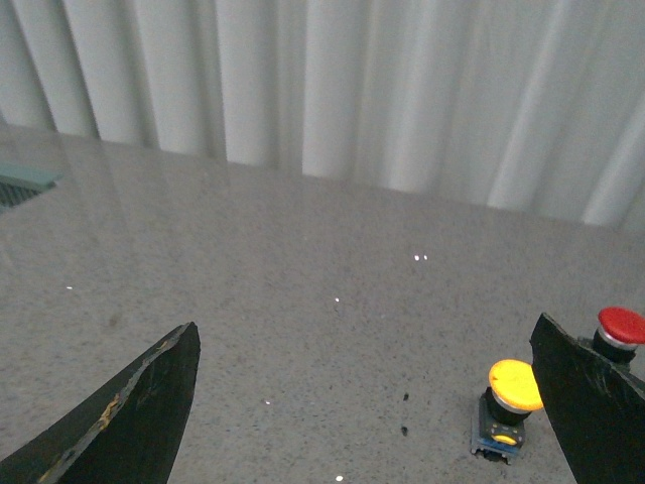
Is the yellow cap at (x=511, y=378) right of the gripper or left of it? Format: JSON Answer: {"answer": "right"}
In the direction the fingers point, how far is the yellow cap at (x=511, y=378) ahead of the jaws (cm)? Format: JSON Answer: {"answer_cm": 11.1}
